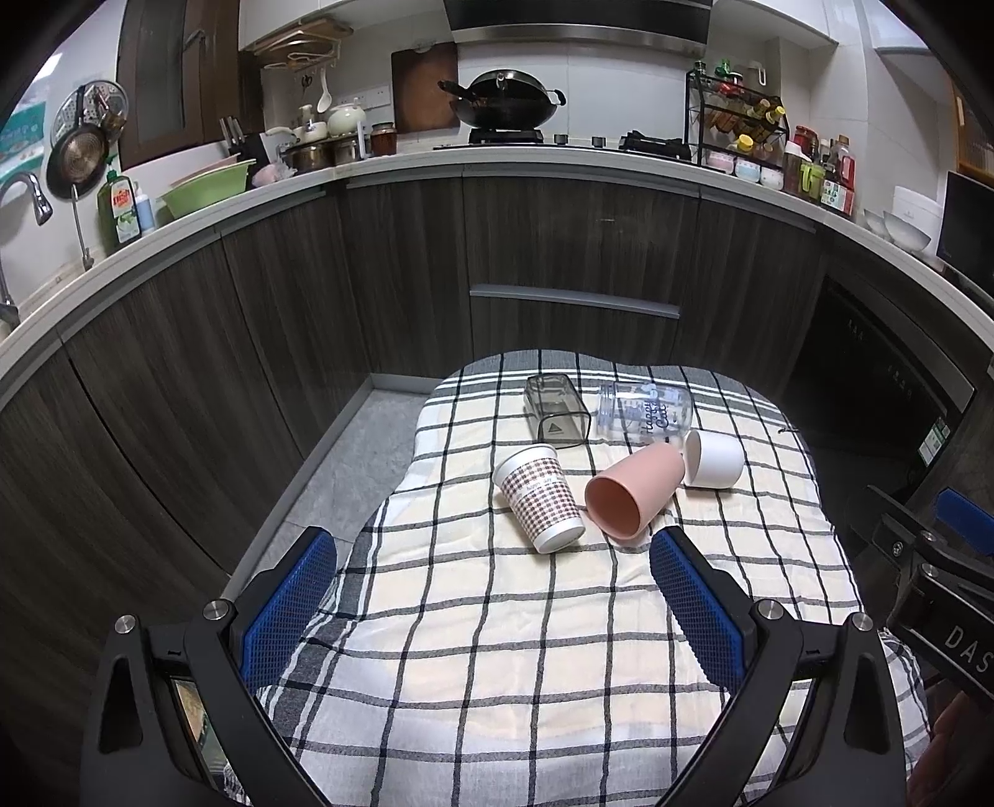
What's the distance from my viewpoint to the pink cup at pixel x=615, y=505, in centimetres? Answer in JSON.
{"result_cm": 37.9}
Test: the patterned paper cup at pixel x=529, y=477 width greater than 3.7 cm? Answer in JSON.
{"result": true}
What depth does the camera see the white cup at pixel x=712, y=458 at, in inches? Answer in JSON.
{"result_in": 14.6}
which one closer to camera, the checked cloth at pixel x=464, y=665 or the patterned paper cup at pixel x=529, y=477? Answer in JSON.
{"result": "checked cloth"}
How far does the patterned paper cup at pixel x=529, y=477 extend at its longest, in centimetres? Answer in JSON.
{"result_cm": 10.1}
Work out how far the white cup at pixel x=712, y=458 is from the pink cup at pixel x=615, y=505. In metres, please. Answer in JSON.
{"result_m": 0.123}
